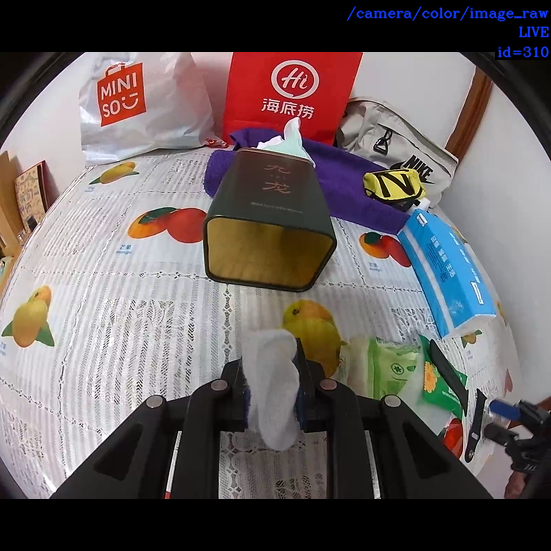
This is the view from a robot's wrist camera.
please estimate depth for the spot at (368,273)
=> It's 19.7 centimetres away.
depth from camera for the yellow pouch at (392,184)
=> Somewhere near 26.7 centimetres.
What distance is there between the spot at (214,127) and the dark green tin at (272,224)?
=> Approximately 35.5 centimetres.
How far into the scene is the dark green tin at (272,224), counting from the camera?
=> Looks like 11.1 centimetres.
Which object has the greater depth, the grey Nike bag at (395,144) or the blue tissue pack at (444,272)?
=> The grey Nike bag is further.
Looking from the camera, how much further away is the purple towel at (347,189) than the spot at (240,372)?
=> My estimate is 12.6 centimetres.
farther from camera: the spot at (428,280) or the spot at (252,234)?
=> The spot at (428,280) is further away.
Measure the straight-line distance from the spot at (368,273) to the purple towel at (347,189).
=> ~10.1 centimetres
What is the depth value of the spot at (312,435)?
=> The depth is 10.5 centimetres.
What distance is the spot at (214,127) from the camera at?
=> Estimated at 30.3 centimetres.
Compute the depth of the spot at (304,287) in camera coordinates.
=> 16.2 centimetres, roughly.
